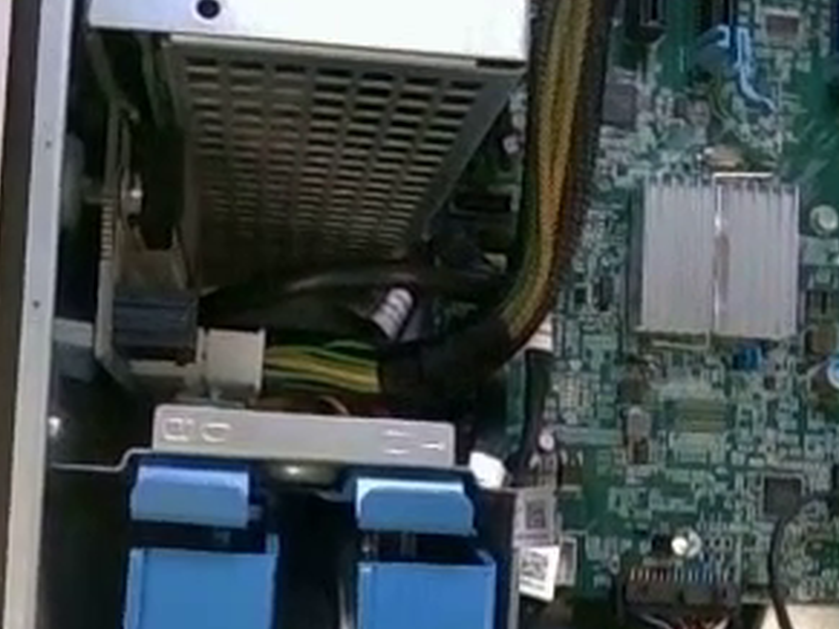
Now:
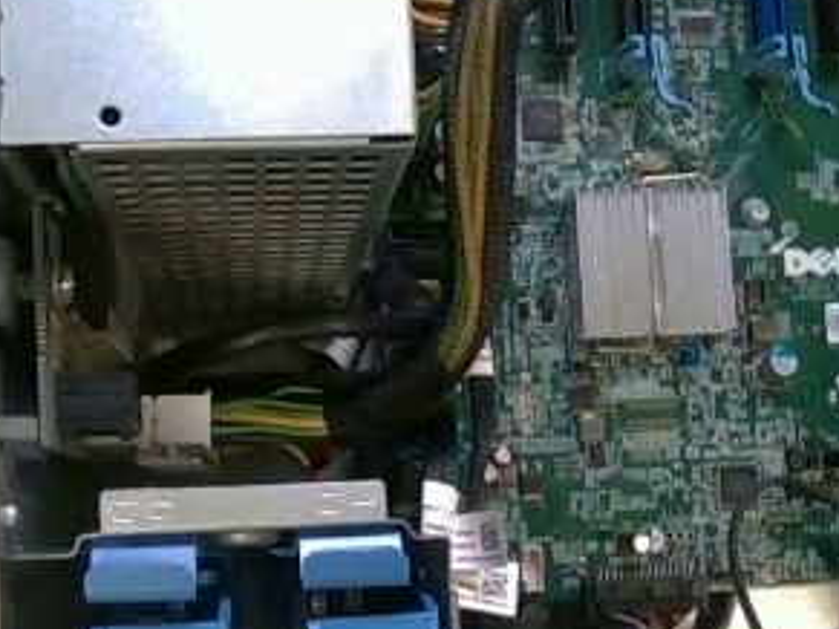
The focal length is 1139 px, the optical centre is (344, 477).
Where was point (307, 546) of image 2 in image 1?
[365, 486]
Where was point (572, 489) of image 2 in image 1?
[611, 484]
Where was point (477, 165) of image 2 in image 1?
[561, 127]
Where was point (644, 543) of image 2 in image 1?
[681, 546]
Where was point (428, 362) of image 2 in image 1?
[490, 326]
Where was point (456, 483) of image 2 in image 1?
[504, 458]
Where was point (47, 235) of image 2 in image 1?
[121, 140]
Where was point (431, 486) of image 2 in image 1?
[478, 457]
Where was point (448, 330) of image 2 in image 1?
[514, 295]
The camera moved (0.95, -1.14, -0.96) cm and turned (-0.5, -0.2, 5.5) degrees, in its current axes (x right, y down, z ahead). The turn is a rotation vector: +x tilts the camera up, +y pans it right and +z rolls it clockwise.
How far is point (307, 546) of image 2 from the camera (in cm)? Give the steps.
In image 1: (365, 486)
Lens distortion: small
Without the rotation = (365, 486) rotated by (0.5, 0.2, -5.5) degrees = (369, 474)
Parallax in y = 474 - 546 = -72 px
Pixels from centre = 474 - 477 = -3 px
Depth = (focal length * move down - pixels from centre * move ahead) / parallax = (1139 * (-1.14) - (-3) * (-0.96)) / (-72) = (-1298.46 - 2.88) / (-72) = -1301.34 / (-72) = 18.1 cm
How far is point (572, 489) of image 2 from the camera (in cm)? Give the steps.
In image 1: (611, 484)
Lens distortion: small
Without the rotation = (611, 484) rotated by (0.5, 0.2, -5.5) degrees = (614, 448)
Parallax in x = 614 - 572 = 42 px
Pixels from centre = 614 - 344 = 270 px
Depth = (focal length * move right - pixels from centre * move ahead) / parallax = (1139 * 0.95 - 270 * (-0.96)) / 42 = (1082.05 - (-259.2)) / 42 = 1341.25 / 42 = 31.9 cm
